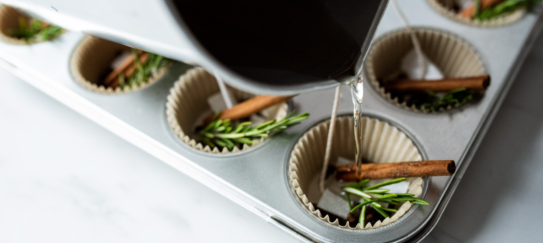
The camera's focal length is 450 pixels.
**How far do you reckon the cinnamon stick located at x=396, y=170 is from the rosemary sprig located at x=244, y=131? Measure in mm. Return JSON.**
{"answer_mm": 80}

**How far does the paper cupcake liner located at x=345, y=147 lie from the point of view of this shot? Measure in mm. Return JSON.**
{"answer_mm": 253}

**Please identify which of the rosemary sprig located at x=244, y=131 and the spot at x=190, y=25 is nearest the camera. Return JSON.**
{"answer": "spot at x=190, y=25"}

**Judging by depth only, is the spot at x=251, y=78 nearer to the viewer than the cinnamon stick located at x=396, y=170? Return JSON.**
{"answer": true}

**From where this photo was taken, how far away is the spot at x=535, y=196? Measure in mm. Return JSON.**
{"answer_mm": 223}

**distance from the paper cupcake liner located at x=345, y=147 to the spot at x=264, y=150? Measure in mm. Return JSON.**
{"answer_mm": 51}

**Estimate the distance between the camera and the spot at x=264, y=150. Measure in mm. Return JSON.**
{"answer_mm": 230}

